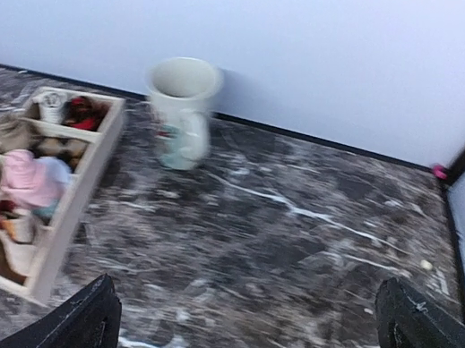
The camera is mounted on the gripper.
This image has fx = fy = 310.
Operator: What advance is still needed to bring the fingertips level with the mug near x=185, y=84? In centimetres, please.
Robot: Approx. 33.7 centimeters.
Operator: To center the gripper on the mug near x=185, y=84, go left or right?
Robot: Left.
